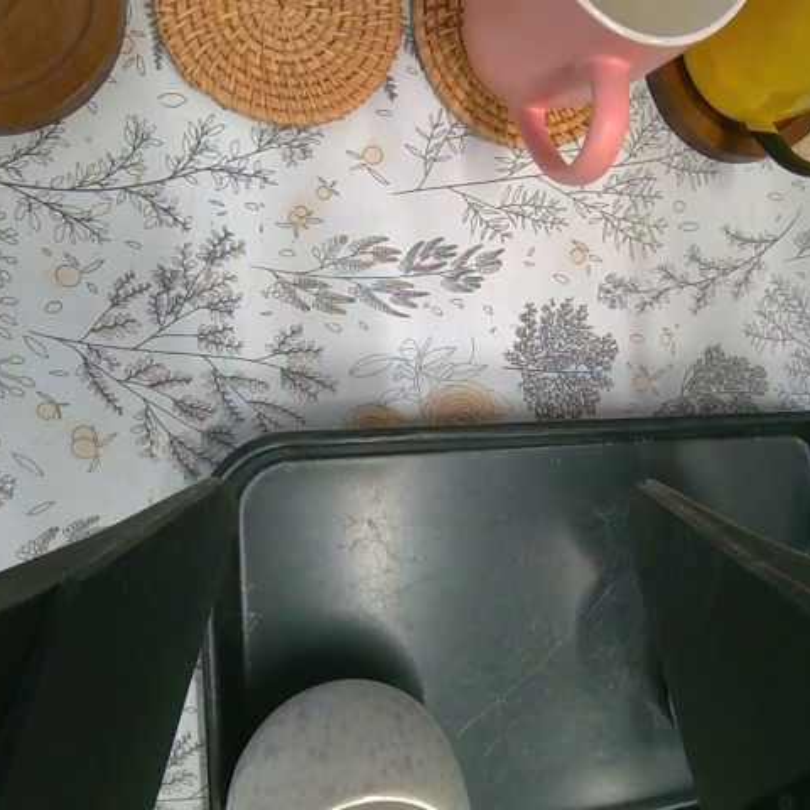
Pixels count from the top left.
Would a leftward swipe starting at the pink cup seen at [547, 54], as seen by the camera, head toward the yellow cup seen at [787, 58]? no
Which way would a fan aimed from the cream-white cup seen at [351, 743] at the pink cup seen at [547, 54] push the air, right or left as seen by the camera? right
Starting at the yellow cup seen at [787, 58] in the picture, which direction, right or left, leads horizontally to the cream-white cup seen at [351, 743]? left
